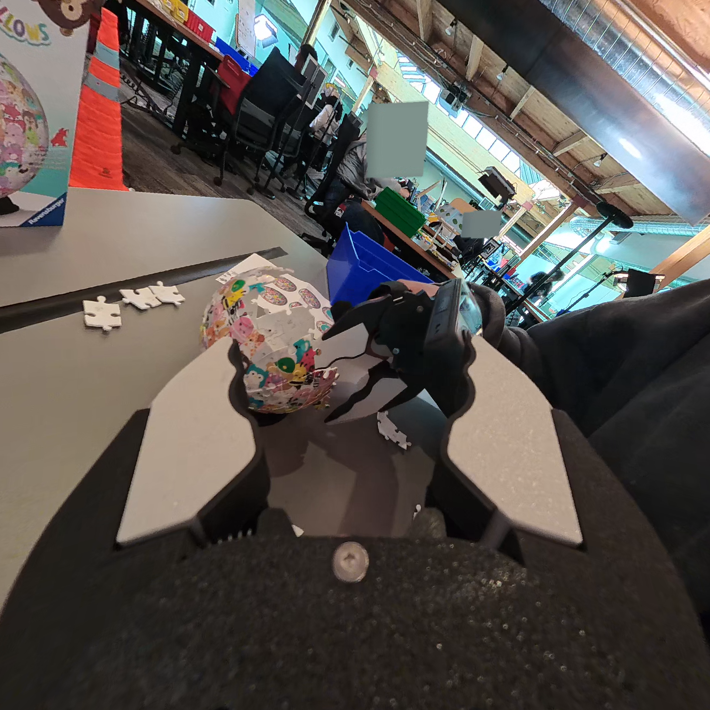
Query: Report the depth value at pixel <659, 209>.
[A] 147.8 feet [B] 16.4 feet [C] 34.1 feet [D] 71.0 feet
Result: B
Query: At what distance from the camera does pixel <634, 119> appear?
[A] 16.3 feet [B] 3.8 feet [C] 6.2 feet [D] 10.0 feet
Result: D
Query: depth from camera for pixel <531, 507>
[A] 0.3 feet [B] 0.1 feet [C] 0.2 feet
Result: C
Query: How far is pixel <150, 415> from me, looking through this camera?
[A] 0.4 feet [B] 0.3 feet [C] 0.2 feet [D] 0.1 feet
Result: B
